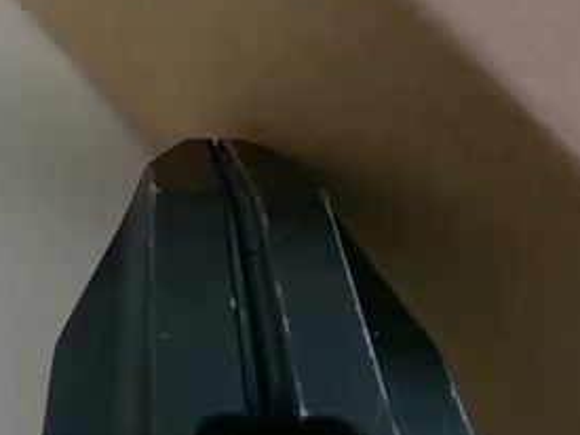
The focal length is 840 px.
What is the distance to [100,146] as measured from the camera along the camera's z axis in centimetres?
11.7

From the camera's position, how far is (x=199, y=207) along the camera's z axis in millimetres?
72

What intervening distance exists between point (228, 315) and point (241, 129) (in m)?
0.035

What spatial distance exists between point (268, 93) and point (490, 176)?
0.025m

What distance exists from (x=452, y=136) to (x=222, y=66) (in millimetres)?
29

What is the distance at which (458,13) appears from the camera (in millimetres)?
68

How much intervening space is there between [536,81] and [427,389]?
0.082ft

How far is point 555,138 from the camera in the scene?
0.216 ft

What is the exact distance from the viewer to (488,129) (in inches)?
2.72

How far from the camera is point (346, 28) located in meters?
0.073

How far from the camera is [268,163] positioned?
0.263 feet

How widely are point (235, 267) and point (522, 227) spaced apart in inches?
0.94

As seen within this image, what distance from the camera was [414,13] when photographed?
0.068 meters

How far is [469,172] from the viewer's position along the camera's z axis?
7.3cm

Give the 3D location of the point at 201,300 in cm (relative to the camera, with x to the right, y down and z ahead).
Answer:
(-0.7, 0.6, 6.4)

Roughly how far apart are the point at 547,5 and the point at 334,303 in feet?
0.099

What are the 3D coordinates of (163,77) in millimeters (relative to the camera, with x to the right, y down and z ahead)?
(-16, -18, 104)

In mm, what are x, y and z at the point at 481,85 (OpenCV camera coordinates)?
(15, -10, 67)
